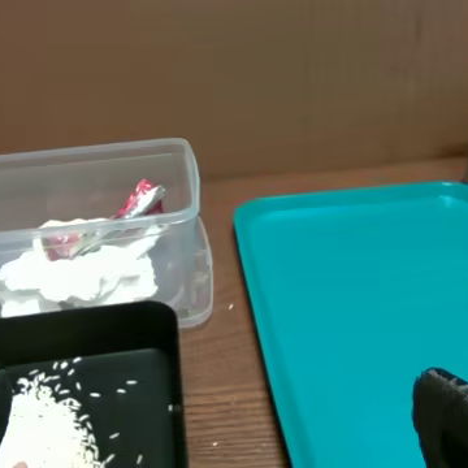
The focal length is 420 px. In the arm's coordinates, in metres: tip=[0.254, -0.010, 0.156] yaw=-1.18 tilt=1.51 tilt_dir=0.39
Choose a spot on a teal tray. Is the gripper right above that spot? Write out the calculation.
Teal tray: at (395, 286)
Where the gripper would land: below the image
Gap right in the image: about 0.156 m
Gap up in the image: about 0.240 m
Image right, in the arm's axes = (cos(yaw), sin(yaw)) = (cos(-1.18), sin(-1.18)) = (0.381, -0.925)
Image up, in the arm's axes = (-sin(yaw), cos(yaw)) = (0.925, 0.381)
Move = gap right * image right + gap up * image up = 0.156 * (0.381, -0.925) + 0.240 * (0.925, 0.381) = (0.281, -0.053) m
New position = tip + move = (0.254, -0.010) + (0.281, -0.053) = (0.535, -0.063) m
Length of the move = sqrt(0.281^2 + (-0.053)^2) = 0.286 m
Lined up (within 0.02 m)? 0.286 >= 0.02, so no
